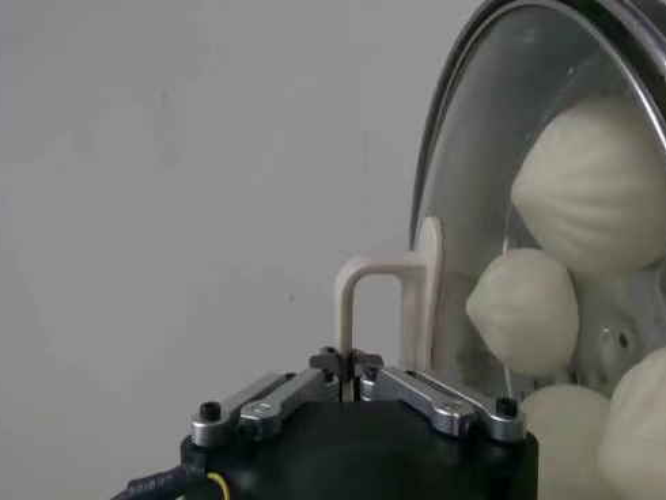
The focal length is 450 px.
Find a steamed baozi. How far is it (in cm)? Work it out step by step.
Location: (596, 184)
Opposite edges: (555, 117), (634, 267)
Apparent span = sqrt((634 - 555)^2 + (267 - 117)^2) = 170 px
Physical span ≈ 7.3 cm
Depth = focal length * physical span / apparent span = 450 * 7.3 / 170 = 19.3 cm
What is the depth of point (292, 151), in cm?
49.8
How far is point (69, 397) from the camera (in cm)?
55.3
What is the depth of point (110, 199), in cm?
50.8
